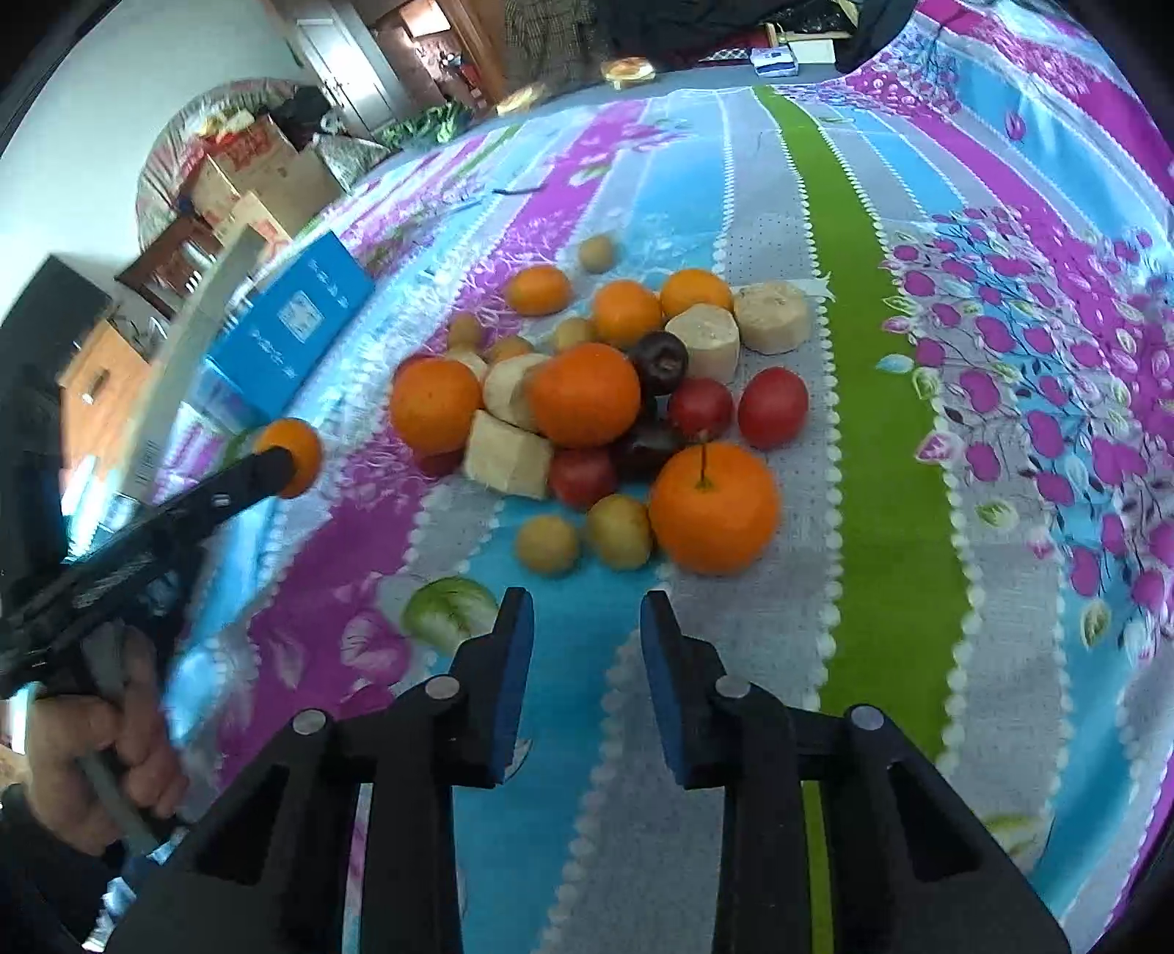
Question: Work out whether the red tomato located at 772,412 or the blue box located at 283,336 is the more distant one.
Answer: blue box

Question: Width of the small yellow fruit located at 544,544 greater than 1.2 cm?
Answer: yes

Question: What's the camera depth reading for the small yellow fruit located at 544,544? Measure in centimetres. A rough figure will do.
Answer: 16

